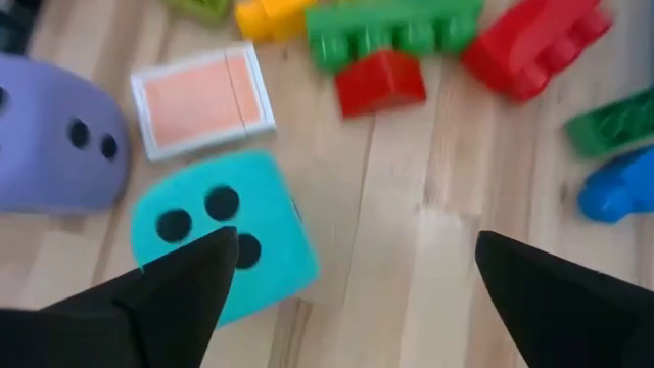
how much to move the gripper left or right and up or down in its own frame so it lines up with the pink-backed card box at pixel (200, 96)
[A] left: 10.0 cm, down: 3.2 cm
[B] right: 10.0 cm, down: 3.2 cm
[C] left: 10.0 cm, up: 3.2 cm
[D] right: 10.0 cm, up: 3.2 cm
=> [C] left: 10.0 cm, up: 3.2 cm
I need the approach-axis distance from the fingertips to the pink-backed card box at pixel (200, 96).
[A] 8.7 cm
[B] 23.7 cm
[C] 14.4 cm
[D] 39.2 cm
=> [C] 14.4 cm
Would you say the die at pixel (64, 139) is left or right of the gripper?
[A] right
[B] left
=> [B] left
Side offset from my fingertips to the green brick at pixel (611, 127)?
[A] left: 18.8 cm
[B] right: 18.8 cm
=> [B] right: 18.8 cm
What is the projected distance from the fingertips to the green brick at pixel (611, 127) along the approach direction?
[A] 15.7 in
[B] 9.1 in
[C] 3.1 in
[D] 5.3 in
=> [D] 5.3 in
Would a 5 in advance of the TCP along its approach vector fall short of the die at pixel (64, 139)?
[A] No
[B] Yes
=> [A] No
